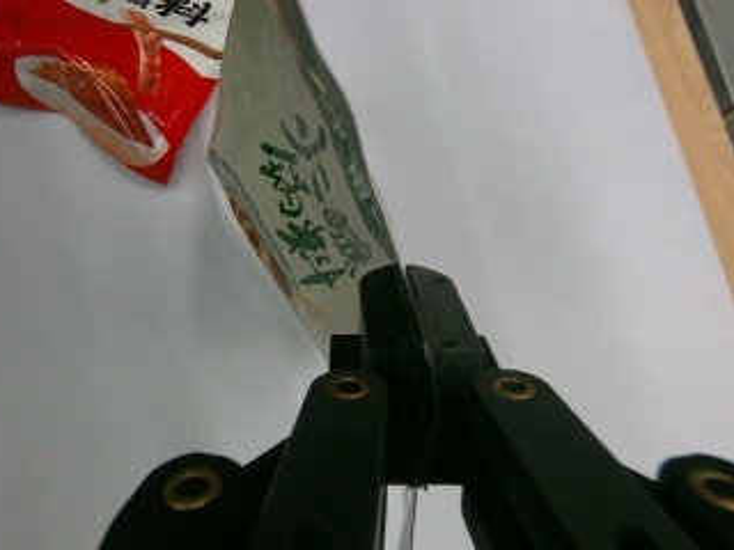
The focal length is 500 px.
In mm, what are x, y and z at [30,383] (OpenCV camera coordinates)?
(-143, 46, 208)

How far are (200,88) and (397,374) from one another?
0.22 m

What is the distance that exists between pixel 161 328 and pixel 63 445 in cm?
6.2

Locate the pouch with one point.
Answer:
(317, 216)

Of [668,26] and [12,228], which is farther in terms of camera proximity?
[668,26]

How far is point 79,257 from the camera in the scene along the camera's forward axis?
0.23 meters

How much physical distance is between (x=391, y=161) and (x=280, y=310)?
10.8 cm

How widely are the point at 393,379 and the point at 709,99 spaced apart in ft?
1.54

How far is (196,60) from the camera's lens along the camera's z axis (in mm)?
250

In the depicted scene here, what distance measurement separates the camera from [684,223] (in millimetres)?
348

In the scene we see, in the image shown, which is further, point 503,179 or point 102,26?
point 503,179

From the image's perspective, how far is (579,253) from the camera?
314 millimetres

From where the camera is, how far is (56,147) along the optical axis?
0.764ft

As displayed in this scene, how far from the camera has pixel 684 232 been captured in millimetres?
346

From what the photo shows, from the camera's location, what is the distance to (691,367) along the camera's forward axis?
1.050 feet

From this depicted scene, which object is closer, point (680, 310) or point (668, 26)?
point (680, 310)

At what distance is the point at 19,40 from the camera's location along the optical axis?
0.22 meters

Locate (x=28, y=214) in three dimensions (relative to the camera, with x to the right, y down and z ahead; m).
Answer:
(-0.154, -0.028, 0.223)
